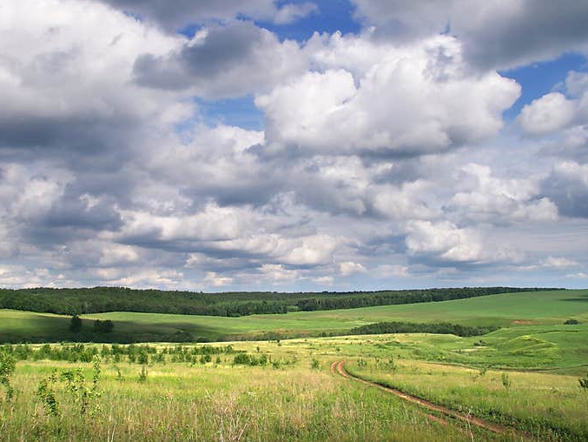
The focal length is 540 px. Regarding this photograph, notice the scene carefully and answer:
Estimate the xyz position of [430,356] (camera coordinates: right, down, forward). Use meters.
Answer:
(17.86, 17.73, 69.39)

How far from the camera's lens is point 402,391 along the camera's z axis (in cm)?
2818

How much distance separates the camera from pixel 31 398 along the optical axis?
19.6m

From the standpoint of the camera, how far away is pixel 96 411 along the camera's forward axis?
15674mm

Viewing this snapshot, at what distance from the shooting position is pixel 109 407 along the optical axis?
57.9 ft

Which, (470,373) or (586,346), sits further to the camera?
(586,346)

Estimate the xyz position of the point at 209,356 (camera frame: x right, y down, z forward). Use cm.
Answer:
(-919, 1481, 5860)

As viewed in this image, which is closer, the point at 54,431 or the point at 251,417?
the point at 54,431

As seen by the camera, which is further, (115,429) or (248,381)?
(248,381)

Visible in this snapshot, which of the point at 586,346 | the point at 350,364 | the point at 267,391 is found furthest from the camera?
the point at 586,346

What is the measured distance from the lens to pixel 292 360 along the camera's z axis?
55.6 meters

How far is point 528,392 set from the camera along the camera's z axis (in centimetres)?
2724

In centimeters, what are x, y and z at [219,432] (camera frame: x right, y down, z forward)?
(-182, 519, 1308)

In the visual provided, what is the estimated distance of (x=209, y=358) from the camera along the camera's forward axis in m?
55.8

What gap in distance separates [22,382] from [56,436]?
54.9 feet

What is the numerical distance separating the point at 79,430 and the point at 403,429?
8.44m

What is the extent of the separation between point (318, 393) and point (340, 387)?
14.3 feet

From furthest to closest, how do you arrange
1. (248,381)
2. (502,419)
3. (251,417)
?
(248,381)
(502,419)
(251,417)

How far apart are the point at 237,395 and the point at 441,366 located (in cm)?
3671

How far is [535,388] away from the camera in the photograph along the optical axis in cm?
3072

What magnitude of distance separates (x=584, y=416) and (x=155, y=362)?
41795mm

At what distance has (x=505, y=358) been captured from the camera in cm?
6536

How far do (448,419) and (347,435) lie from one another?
698cm
